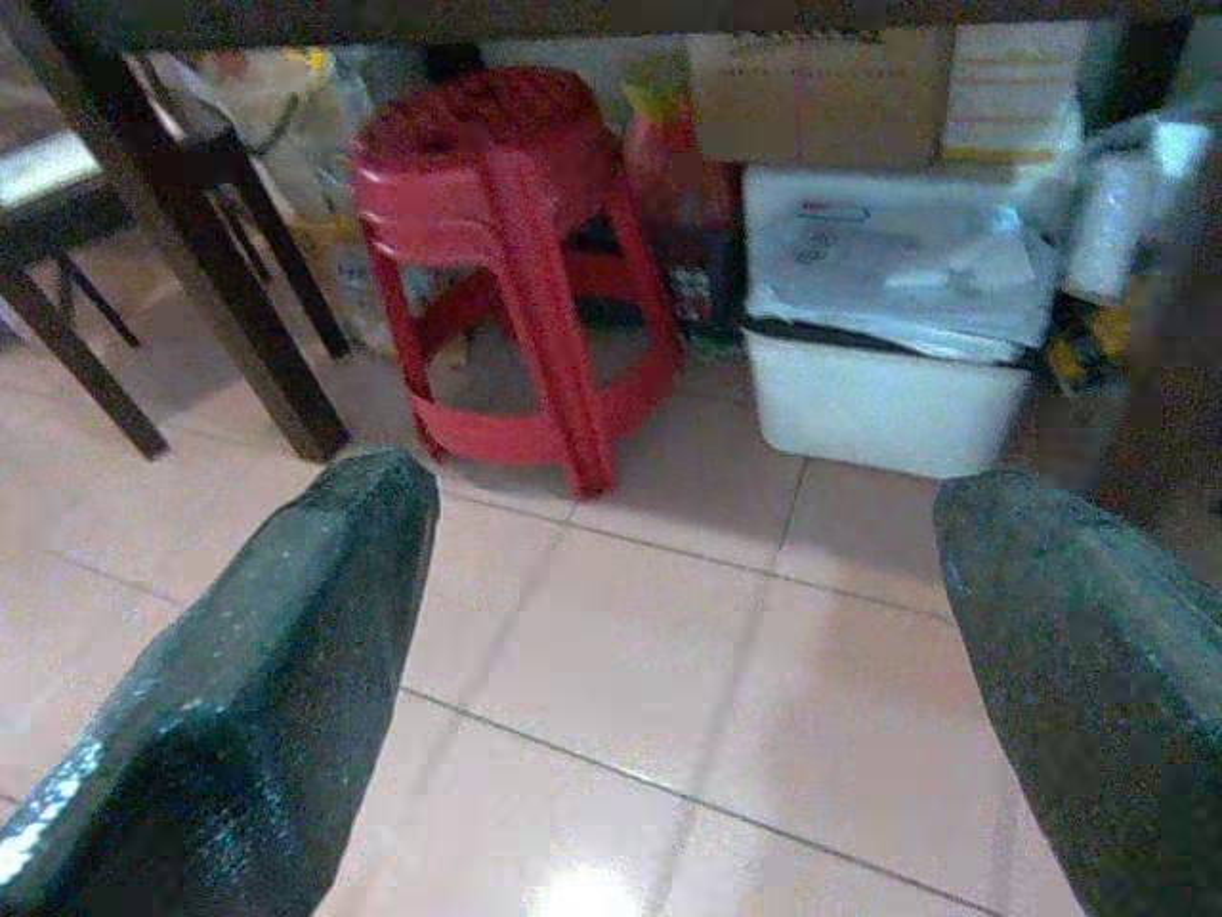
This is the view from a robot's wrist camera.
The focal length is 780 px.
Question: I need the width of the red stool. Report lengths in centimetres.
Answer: 34.3

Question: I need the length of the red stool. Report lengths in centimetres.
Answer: 53.7

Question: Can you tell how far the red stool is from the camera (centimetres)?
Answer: 79.8

